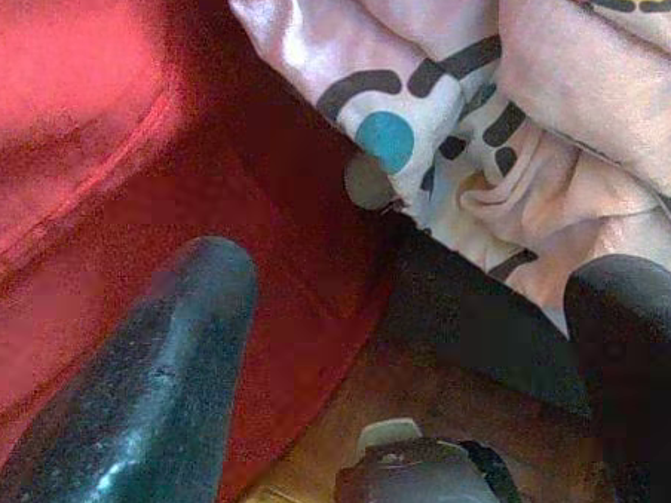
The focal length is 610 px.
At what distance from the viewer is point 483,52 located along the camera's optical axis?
0.231m

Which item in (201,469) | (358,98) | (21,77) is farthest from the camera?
(358,98)

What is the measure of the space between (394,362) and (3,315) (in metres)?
0.448

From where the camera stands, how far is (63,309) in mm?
254

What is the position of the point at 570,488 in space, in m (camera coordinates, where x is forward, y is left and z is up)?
(0.567, -0.227, -0.230)

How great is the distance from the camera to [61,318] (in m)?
0.257

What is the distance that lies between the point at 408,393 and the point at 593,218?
1.336 feet

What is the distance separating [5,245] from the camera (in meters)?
0.196

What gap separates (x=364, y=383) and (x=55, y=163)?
0.468 metres

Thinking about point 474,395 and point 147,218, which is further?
point 474,395

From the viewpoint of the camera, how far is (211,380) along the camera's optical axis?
0.245 feet

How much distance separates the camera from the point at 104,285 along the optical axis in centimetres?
27.2

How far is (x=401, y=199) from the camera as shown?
11.01 inches

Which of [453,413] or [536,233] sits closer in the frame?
[536,233]

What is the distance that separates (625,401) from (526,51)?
16.0 cm

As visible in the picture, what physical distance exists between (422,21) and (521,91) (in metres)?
0.047

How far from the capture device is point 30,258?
212 mm

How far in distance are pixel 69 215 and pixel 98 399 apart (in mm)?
172

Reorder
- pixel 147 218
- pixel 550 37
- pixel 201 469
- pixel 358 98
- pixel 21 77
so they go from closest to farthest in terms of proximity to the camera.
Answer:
pixel 201 469
pixel 21 77
pixel 550 37
pixel 358 98
pixel 147 218

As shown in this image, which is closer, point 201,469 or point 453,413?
point 201,469

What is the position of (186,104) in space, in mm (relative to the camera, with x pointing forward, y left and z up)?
(258, 63, 63)

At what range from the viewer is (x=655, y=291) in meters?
0.081

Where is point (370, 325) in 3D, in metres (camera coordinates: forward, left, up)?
(0.590, -0.034, -0.073)
